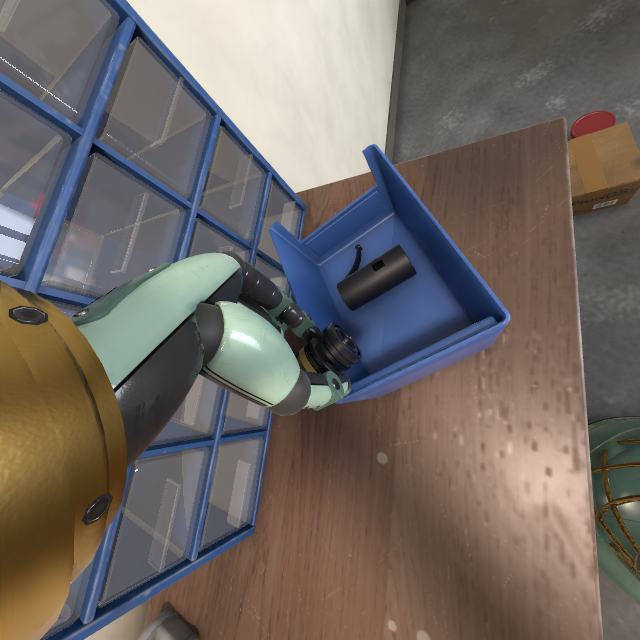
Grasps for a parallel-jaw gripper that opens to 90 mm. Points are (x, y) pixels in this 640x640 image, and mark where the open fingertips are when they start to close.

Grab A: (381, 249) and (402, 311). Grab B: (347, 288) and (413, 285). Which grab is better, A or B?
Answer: A

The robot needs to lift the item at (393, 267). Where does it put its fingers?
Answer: [[364, 258], [399, 314]]

